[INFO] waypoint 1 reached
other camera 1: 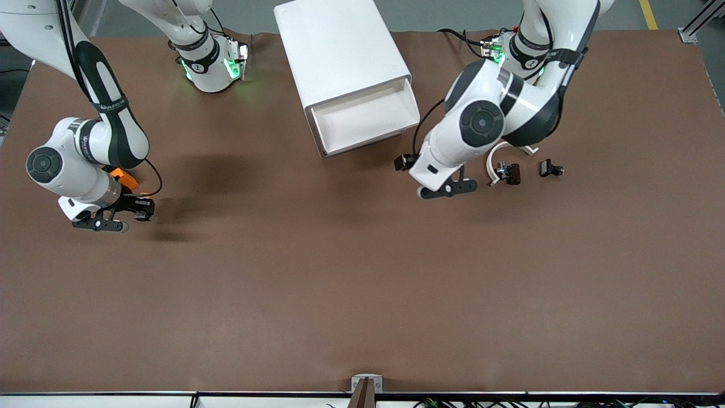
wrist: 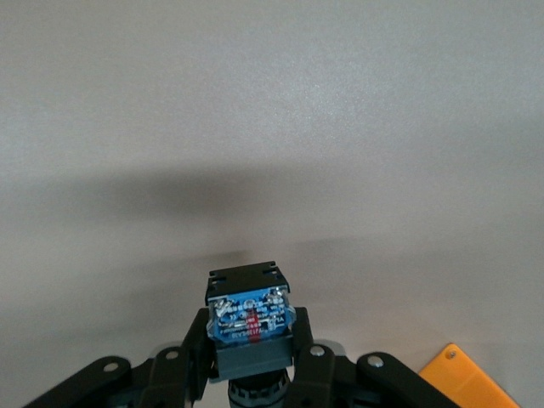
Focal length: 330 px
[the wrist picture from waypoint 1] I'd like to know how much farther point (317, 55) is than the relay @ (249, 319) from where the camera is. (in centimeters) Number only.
5.0
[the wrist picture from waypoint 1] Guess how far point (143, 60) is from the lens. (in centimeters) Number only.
17.6
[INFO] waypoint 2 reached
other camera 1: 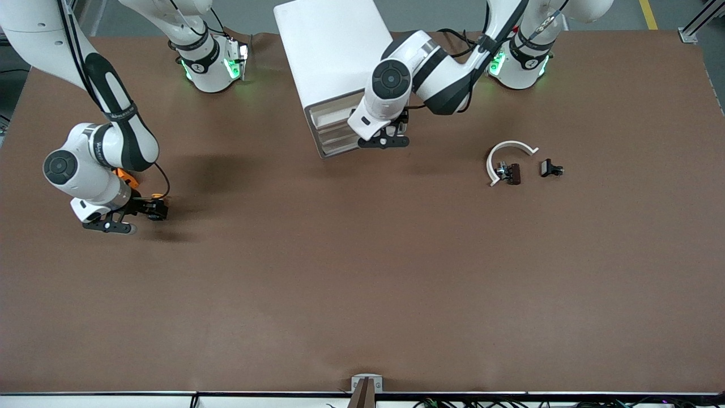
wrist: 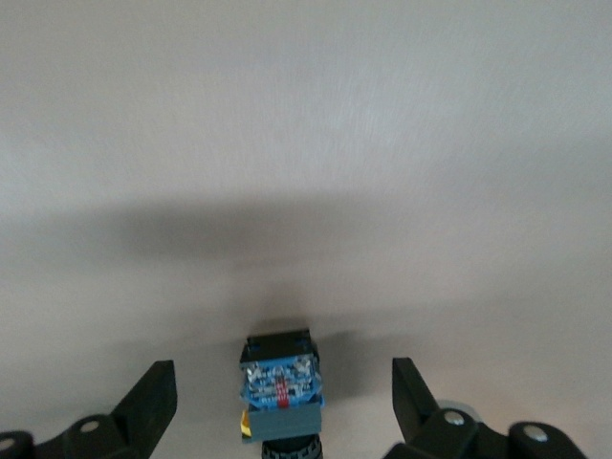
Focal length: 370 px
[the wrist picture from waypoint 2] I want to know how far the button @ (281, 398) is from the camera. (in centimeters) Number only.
15.5
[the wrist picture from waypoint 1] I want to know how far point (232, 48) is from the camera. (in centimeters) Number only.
17.7
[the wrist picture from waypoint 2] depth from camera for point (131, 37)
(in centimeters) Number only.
15.5
